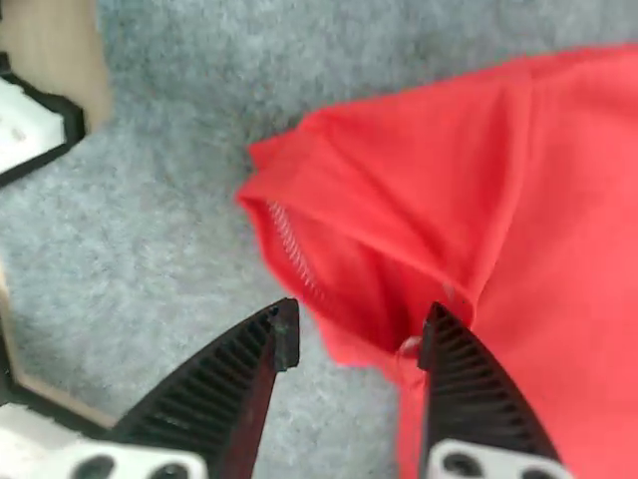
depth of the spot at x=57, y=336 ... 8.2 inches
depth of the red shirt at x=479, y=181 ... 6.2 inches
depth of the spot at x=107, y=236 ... 7.2 inches
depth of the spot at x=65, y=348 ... 8.3 inches
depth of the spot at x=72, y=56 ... 6.1 inches
